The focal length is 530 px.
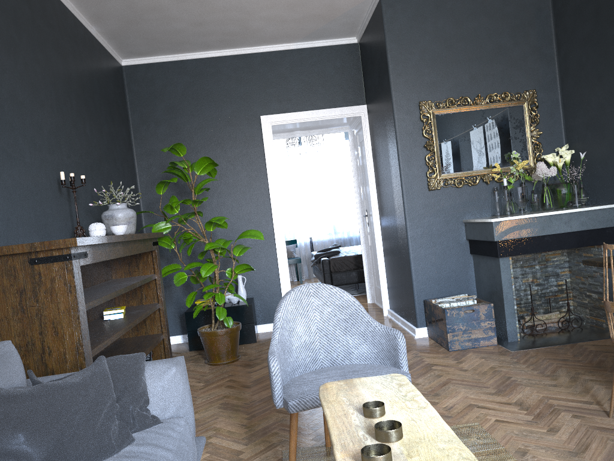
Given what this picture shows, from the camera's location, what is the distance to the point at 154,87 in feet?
18.2

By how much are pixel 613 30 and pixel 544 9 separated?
902mm

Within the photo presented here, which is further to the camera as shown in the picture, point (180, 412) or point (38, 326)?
point (38, 326)

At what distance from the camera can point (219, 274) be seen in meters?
5.65

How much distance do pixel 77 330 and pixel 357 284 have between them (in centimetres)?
573

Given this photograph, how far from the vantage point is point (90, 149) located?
4185 millimetres

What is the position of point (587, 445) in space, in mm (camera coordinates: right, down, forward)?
(1232, 906, 2332)

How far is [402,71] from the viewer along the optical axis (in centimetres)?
458

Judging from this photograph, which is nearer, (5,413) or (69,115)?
(5,413)

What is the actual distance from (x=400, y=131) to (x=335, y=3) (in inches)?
50.5

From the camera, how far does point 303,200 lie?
10.3 meters

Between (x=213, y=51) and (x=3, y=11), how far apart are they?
2.78 m

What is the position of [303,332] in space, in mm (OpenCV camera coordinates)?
(-16, 449, 2563)

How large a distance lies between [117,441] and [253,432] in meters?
1.25

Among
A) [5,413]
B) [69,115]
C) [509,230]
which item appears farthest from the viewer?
[509,230]

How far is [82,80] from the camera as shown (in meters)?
4.20

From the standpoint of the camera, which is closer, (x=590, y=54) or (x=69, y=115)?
(x=69, y=115)

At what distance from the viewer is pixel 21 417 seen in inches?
62.8

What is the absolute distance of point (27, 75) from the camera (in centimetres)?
318

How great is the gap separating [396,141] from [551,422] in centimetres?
268

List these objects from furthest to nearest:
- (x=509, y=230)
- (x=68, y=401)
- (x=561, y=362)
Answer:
1. (x=509, y=230)
2. (x=561, y=362)
3. (x=68, y=401)

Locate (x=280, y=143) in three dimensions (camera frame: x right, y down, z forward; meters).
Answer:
(-0.51, -1.83, 10.18)

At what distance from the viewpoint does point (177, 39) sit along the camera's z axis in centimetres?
513
